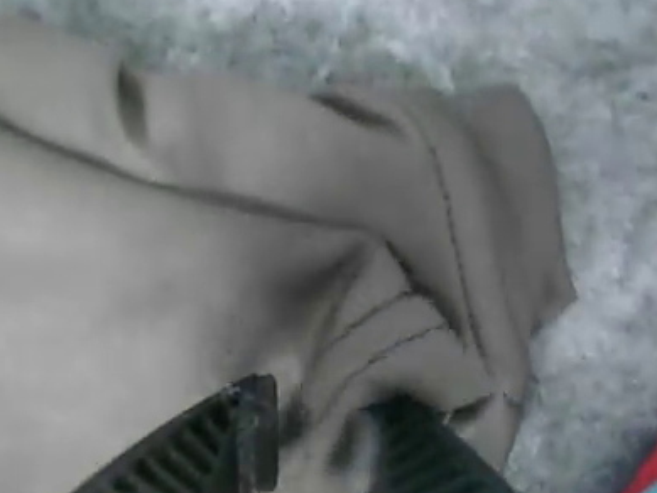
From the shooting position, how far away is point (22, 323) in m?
0.137

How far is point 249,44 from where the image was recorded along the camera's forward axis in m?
0.129

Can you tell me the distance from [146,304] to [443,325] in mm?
52

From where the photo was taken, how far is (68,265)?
131 millimetres

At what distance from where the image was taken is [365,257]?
0.129 meters

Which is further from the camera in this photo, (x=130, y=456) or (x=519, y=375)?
(x=519, y=375)

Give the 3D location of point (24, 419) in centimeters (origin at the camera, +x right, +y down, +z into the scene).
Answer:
(-5.8, 3.3, 14.5)

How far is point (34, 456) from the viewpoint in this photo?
148 millimetres

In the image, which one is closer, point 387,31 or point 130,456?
point 130,456

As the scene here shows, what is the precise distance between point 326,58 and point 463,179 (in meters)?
0.031

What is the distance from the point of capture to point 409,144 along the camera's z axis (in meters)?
0.122

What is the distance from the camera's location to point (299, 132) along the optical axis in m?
0.123

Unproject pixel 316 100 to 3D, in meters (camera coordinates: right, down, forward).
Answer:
(-0.002, -0.024, 0.124)

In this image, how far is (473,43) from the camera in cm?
12.8

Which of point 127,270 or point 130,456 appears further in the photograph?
point 127,270

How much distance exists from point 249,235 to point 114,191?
2.3cm

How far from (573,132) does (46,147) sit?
0.089 metres

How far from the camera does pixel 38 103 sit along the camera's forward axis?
123 mm

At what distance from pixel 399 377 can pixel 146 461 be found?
0.150ft

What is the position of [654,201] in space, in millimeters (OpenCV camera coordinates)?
(59, -8, 138)
